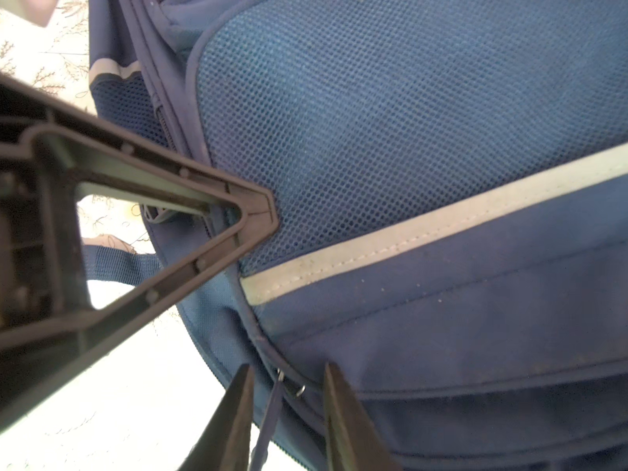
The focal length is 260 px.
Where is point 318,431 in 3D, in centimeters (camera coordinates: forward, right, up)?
(9.7, 0.1, -6.6)

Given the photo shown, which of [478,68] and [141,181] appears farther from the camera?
[478,68]

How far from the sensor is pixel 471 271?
0.304ft

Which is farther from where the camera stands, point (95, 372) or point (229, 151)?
point (95, 372)

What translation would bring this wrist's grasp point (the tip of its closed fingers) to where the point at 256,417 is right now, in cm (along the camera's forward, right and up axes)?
(0.8, -1.2, -1.8)

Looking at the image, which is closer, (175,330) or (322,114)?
(322,114)

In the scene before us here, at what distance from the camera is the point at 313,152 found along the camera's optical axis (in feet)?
0.312

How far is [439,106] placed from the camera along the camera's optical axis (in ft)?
0.316

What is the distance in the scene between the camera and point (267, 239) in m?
0.092

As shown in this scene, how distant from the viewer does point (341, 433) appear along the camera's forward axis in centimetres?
6.7

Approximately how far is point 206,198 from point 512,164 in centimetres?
9.9

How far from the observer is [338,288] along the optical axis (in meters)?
0.090

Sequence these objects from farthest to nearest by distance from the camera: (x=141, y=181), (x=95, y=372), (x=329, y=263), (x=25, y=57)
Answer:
(x=25, y=57) > (x=95, y=372) > (x=329, y=263) > (x=141, y=181)

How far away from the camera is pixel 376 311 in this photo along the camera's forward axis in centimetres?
9.3

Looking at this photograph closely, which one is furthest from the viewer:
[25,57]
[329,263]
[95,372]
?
[25,57]

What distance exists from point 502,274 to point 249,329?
8.6 centimetres

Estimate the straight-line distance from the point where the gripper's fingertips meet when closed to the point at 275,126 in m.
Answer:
0.086

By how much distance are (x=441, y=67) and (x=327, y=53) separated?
41mm

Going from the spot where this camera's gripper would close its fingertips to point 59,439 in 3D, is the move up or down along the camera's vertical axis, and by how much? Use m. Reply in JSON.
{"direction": "down", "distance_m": 0.092}

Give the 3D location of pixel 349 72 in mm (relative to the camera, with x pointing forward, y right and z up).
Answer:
(98, 13, 56)

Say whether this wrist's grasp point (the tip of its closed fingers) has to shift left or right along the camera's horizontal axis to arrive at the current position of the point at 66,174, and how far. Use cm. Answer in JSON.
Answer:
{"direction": "left", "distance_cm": 4.7}

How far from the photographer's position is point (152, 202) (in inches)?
2.93

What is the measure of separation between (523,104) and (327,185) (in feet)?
0.231

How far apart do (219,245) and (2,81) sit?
52mm

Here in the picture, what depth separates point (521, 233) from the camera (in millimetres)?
92

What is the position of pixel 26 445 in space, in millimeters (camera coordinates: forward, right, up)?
(177, -212, -146)

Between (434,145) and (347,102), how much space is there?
0.109 ft
